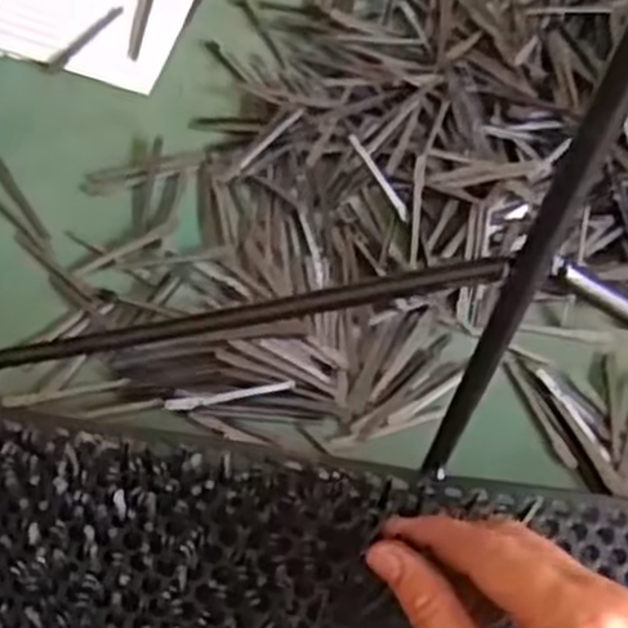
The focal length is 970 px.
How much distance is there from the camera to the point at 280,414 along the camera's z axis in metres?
0.505

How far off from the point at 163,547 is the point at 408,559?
109 millimetres

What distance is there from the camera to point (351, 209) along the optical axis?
57.4 cm

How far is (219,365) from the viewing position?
20.32 inches

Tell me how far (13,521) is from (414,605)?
169 millimetres

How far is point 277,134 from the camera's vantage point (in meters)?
0.596

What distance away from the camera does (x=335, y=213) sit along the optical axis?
57.4 cm

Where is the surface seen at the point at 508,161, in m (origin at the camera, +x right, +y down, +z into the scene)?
(0.110, -0.084, 0.586)

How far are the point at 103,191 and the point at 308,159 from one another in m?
0.121

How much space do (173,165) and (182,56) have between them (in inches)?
3.44

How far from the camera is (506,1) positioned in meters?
0.668

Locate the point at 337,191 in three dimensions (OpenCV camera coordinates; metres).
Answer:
(0.012, -0.068, 0.580)

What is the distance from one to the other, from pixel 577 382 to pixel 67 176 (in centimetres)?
31.3

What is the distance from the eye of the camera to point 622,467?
0.502m

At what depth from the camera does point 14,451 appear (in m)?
0.400

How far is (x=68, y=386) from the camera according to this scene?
505 millimetres

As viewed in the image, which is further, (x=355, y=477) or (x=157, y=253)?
(x=157, y=253)

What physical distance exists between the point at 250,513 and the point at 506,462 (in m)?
0.164

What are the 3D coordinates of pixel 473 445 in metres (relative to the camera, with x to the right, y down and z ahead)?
(0.082, 0.069, 0.504)
